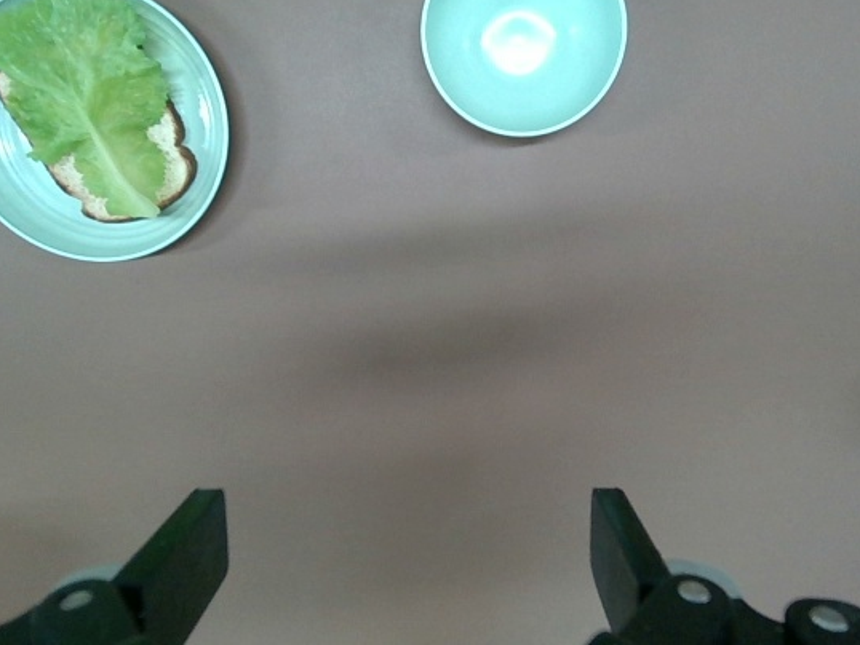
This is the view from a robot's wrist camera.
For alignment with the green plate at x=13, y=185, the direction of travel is left.
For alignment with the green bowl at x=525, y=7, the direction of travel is right.
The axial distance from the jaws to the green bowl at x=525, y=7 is 11.7 inches.
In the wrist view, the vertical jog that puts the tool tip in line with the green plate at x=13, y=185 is 3.9 inches up.
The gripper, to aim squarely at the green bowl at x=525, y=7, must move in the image up.
